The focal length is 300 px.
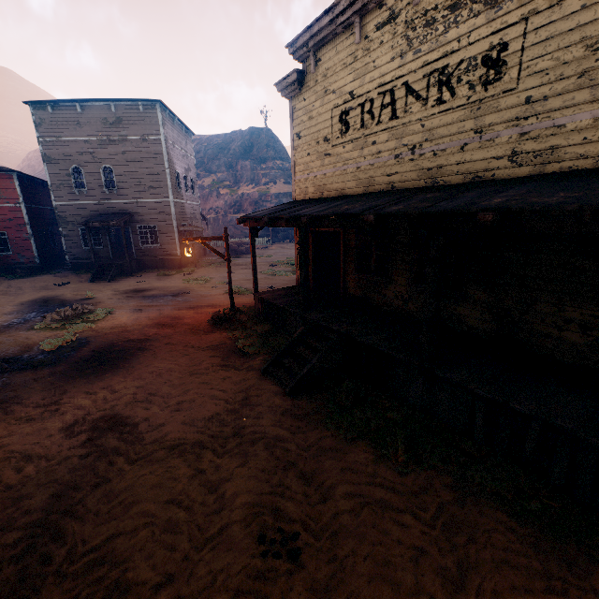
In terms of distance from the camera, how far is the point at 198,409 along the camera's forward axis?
6.09 metres

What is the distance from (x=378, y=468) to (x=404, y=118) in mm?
7358

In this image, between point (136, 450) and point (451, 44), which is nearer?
point (136, 450)

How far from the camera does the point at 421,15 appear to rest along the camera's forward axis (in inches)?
247

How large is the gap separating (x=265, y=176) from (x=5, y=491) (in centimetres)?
5226

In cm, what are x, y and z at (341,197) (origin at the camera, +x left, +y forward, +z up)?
(-122, 877, 300)

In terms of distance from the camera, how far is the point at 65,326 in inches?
429

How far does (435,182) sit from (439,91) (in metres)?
1.79

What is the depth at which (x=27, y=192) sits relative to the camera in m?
21.2

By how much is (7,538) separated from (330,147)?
34.2 ft

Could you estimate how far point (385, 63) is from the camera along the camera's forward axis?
7168mm

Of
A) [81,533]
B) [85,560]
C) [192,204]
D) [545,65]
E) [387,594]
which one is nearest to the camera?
[387,594]

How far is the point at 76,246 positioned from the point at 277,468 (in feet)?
79.2

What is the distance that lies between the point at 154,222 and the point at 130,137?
5.59 meters

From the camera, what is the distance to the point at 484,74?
5547mm

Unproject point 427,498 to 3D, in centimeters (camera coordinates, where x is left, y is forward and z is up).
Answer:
(-171, 402, -267)

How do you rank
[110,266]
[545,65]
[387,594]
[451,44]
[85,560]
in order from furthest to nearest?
[110,266] → [451,44] → [545,65] → [85,560] → [387,594]

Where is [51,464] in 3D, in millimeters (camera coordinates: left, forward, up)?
(3981, 4816, -2657)

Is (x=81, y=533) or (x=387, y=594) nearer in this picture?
(x=387, y=594)

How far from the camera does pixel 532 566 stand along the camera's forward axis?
323cm

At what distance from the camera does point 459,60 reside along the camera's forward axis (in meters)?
5.85

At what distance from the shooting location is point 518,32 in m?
5.03

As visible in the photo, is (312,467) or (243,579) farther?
(312,467)
